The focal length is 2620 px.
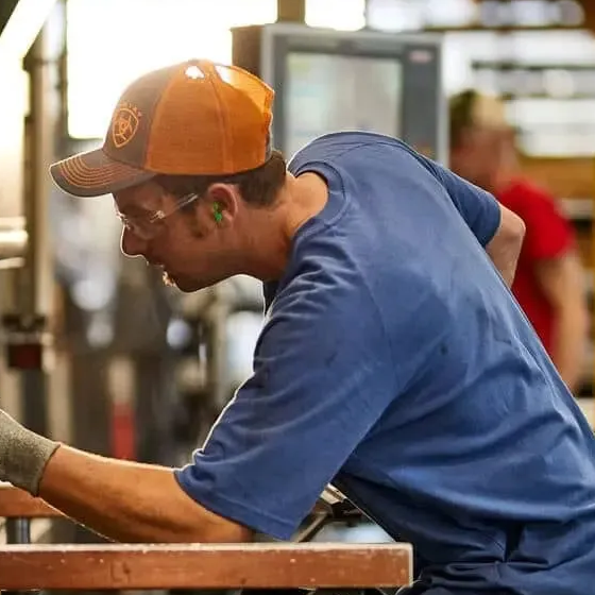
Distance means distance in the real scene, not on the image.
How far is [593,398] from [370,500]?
8.35 m

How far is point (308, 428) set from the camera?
2.70m

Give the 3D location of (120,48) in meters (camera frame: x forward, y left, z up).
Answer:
(9.94, 0.67, 0.94)

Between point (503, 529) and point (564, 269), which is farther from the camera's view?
point (564, 269)

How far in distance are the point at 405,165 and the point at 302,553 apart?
586mm

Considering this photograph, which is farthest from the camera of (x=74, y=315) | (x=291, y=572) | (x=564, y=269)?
(x=74, y=315)

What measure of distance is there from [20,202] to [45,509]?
1.43 meters

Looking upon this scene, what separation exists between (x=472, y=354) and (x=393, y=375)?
12cm

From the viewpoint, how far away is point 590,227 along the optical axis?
11463mm

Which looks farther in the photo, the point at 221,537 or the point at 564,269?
the point at 564,269

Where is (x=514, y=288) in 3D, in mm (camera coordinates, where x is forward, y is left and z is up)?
(6673, -553, 23)

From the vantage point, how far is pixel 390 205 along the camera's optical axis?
2937mm

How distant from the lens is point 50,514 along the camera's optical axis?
12.3ft

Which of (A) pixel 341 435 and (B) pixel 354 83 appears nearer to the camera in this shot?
(A) pixel 341 435

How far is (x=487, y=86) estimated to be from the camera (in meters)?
13.7

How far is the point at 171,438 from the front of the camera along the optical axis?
32.9 ft

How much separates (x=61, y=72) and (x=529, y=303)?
11.0 ft

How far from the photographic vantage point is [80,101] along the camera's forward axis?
9.75 meters

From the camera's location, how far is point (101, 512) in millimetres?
2818

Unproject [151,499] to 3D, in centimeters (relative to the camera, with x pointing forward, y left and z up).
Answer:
(278, 16, -22)

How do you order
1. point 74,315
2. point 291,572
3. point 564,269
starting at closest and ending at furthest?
1. point 291,572
2. point 564,269
3. point 74,315

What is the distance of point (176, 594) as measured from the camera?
31.2ft

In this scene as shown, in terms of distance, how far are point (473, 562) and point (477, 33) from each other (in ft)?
35.6
